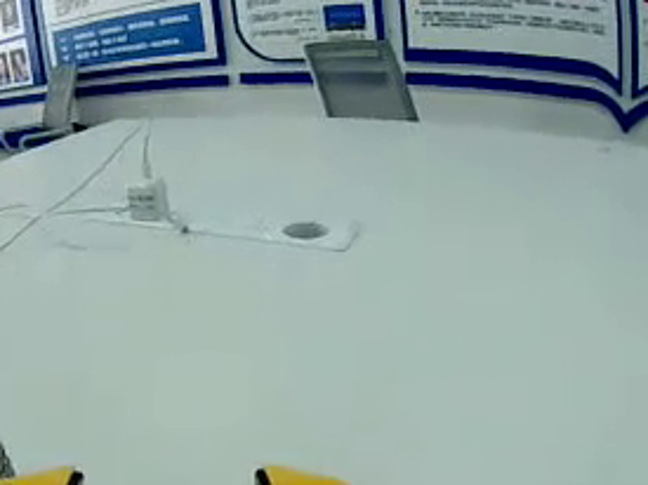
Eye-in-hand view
Quick one: depth of the surface at (144,107)? [centimetres]
Answer: It's about 244.6 cm away.
distance camera the surface at (335,100)
[centimetres]
Answer: Depth: 136.6 cm.
depth from camera for the surface at (5,222)
[centimetres]
Answer: 50.1 cm or so.
Estimate the true distance between the surface at (484,455) and the surface at (53,436). [centimetres]
Answer: It's about 21.5 cm.
camera to the surface at (484,455) distance pls
[centimetres]
Answer: Looks like 21.6 cm.
Which of the surface at (137,100) and the surface at (1,316) is at the front, depth-wise?
Answer: Closer: the surface at (1,316)
Tell me how far it is between the surface at (144,107) and the surface at (1,316). [centimetres]
Answer: approx 237.8 cm
How far away does the surface at (53,436) sit from the point where this was shot? [centimetres]
Answer: 21.1 cm, roughly.
